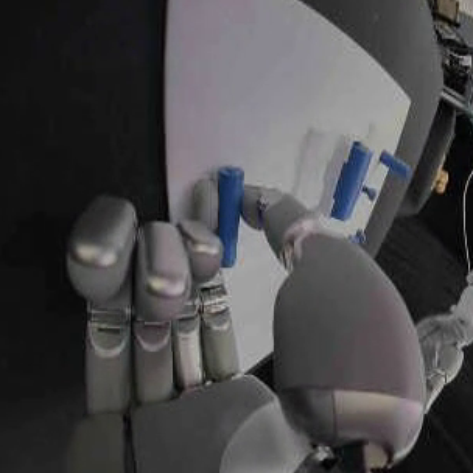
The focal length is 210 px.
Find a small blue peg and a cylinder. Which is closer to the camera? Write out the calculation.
Small blue peg: at (231, 212), depth ≈ 11.9 cm
Cylinder: at (349, 179), depth ≈ 16.6 cm
Depths: 11.9 < 16.6
Closer: small blue peg
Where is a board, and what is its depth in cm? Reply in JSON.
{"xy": [276, 58], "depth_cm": 9.8}
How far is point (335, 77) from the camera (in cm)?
12.7
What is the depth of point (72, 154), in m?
0.070
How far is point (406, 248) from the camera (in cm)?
168.8
